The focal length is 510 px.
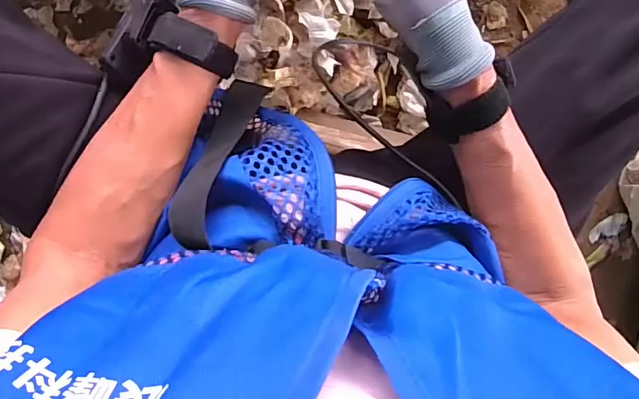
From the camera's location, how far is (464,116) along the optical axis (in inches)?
12.56

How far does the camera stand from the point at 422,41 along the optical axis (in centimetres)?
30.0

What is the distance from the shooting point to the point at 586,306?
32.0cm

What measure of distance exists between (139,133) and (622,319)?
87.3 centimetres

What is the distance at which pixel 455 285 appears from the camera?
0.227m

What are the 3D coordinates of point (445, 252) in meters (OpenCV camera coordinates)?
(0.078, 0.035, 0.315)

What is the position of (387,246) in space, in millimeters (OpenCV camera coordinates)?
(42, 30, 319)

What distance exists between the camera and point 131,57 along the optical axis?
0.320 m

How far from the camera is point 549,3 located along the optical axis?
2.099ft

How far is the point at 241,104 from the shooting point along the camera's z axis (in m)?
0.374

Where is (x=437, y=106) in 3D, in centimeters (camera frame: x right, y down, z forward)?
(8.0, -6.0, 33.6)

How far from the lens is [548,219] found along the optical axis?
32.8 cm

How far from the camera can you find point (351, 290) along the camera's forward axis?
0.179 meters
